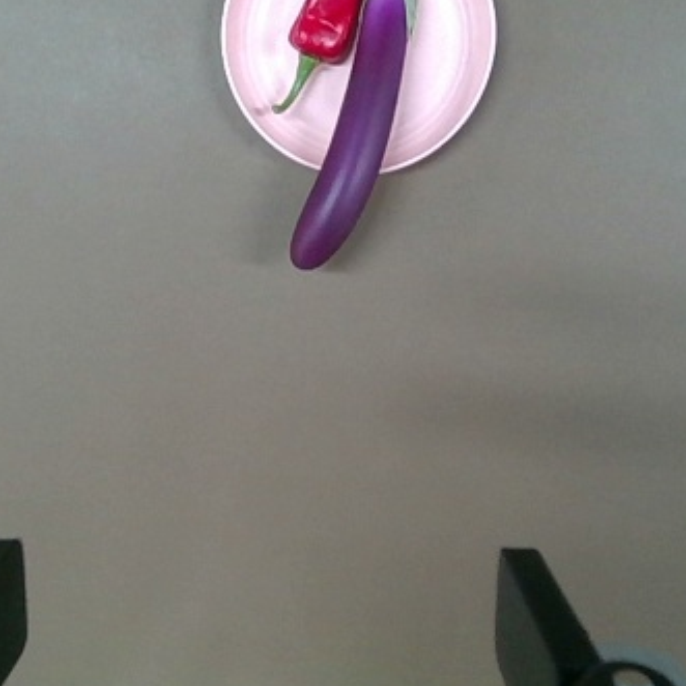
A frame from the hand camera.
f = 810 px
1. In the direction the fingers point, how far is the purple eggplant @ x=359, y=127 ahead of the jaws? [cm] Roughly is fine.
41 centimeters.
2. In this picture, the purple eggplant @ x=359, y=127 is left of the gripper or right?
Right.
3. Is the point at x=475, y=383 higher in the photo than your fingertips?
Yes.
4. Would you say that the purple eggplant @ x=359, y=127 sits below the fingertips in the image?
No.
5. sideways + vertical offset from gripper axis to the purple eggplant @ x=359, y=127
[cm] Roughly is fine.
Right by 4 centimeters, up by 14 centimeters.
